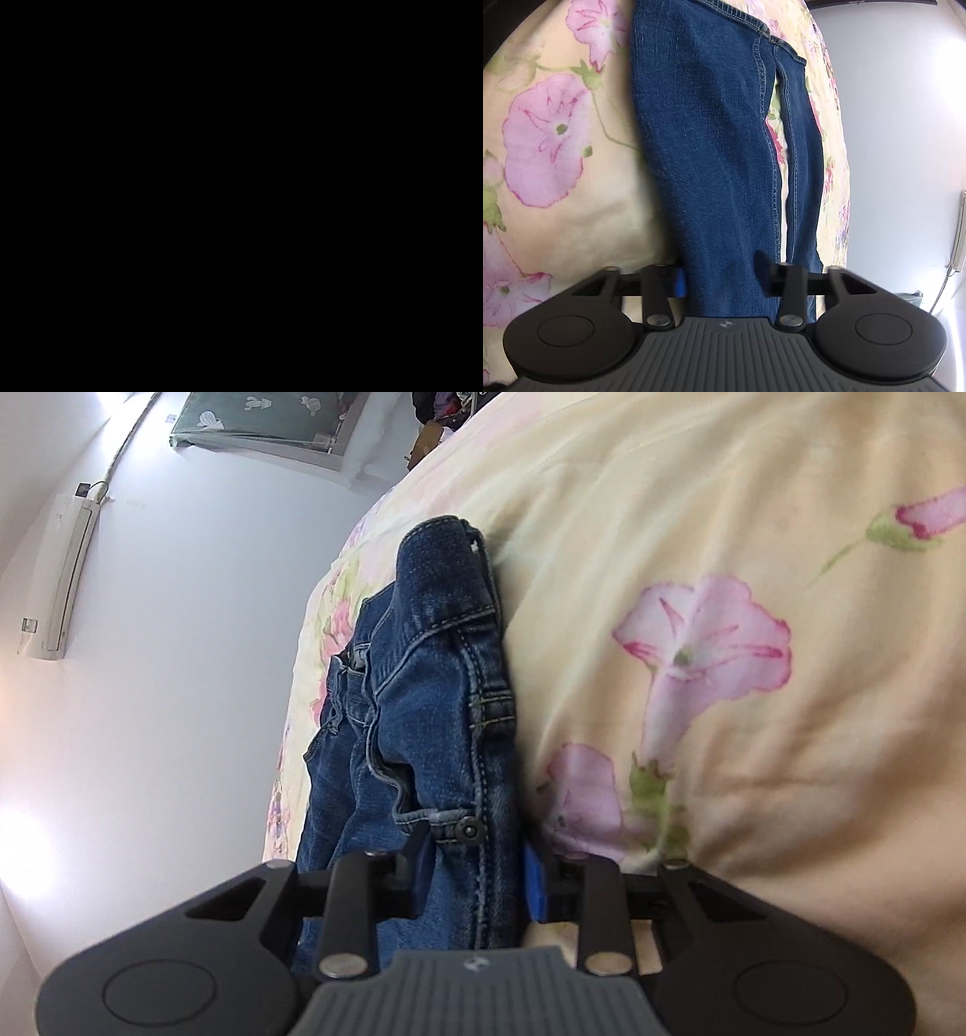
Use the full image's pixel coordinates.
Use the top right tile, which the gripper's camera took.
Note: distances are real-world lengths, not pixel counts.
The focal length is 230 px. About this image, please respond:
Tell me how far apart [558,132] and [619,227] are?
0.194 ft

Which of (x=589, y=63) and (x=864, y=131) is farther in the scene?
(x=864, y=131)

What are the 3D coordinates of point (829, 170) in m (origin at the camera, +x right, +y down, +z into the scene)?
(0.278, -0.085, 0.558)

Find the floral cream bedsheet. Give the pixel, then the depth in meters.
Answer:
(573, 196), 0.088 meters

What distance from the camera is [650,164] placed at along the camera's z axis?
0.122m

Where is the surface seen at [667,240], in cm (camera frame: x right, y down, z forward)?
(-3.7, 2.4, 13.9)

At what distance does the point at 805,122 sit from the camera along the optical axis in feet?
1.253

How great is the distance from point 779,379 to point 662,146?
121 millimetres

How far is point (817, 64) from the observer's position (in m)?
0.513

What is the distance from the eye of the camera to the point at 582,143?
0.293 ft

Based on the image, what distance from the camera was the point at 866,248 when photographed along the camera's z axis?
1631mm

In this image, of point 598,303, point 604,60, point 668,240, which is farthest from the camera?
point 668,240

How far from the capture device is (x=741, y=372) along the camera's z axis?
0.043 meters

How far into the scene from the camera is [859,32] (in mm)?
1442

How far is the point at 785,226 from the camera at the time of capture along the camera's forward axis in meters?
0.334

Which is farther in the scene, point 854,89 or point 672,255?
point 854,89

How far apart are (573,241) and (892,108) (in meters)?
2.128

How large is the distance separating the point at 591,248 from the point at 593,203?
2.4cm
